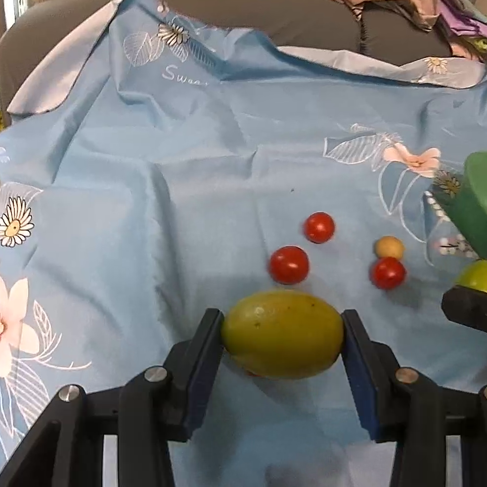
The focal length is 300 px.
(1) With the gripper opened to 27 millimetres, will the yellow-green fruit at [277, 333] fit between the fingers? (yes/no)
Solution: No
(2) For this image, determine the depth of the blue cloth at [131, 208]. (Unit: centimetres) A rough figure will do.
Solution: Maybe 23 centimetres.
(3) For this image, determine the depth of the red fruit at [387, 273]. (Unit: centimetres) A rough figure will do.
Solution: 24 centimetres, roughly.
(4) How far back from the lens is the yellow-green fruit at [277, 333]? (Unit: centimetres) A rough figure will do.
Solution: I'd estimate 10 centimetres.
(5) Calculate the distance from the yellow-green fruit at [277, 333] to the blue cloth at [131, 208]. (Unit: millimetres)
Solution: I get 198 millimetres.
